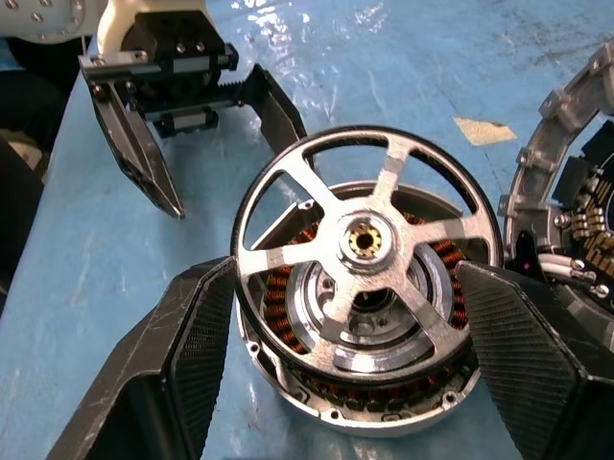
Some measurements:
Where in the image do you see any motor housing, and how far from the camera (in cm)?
(366, 402), 11.9 centimetres
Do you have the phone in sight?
no
